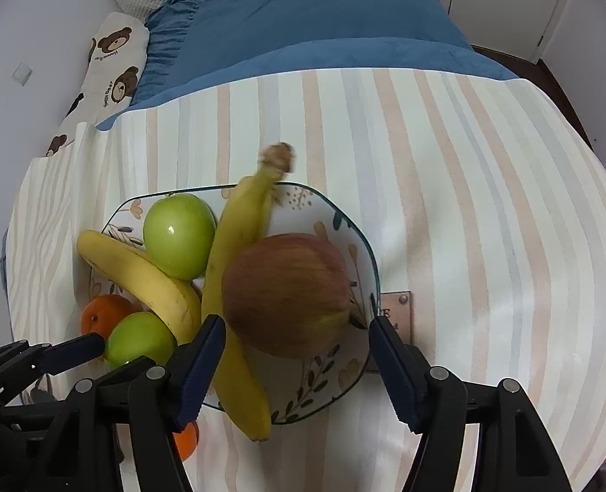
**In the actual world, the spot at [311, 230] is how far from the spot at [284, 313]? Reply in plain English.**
approx 65mm

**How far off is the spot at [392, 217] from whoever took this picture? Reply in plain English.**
Approximately 161mm.

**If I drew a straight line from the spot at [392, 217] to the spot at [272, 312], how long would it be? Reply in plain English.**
approx 97mm

